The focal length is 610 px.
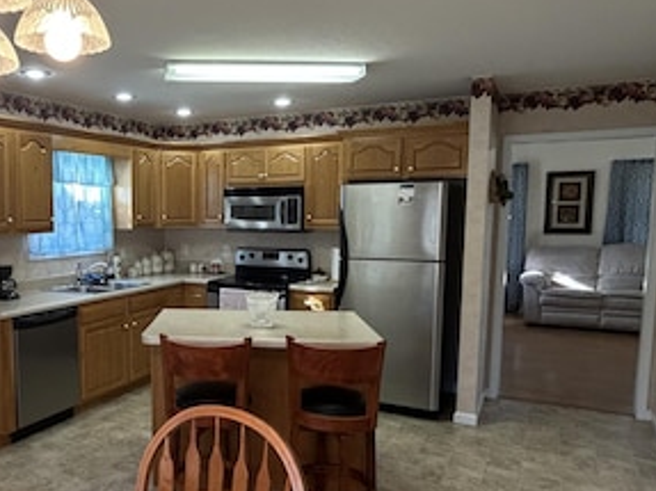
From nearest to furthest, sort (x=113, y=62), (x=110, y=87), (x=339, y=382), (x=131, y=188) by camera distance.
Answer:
(x=339, y=382)
(x=113, y=62)
(x=110, y=87)
(x=131, y=188)

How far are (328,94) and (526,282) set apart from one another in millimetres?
4405

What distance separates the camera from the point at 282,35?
9.74ft

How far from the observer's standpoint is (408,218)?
4.48 m

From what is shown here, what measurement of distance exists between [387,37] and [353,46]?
199mm

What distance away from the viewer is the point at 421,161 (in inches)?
181

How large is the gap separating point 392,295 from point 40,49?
11.8ft

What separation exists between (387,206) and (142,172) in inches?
82.3

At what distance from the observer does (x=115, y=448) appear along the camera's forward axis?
3528mm

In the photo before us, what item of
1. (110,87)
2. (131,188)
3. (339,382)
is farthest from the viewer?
(131,188)

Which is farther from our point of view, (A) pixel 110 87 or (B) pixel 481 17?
(A) pixel 110 87

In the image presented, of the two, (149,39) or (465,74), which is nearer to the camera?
(149,39)

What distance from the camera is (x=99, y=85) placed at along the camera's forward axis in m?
3.84

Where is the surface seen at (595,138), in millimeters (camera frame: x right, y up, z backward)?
(1700, 709, -4800)

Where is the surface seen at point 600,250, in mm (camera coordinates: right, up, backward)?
(3046, -92, -8363)

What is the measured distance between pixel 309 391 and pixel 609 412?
2.83m

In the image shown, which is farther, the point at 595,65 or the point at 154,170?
the point at 154,170

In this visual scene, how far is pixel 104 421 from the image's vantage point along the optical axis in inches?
156

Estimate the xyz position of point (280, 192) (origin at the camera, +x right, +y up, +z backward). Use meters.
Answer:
(-0.45, 0.43, -5.15)

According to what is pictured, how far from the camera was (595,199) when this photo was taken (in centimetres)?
872

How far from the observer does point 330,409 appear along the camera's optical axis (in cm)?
285

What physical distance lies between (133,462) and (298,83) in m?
2.51

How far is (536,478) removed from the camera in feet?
12.0
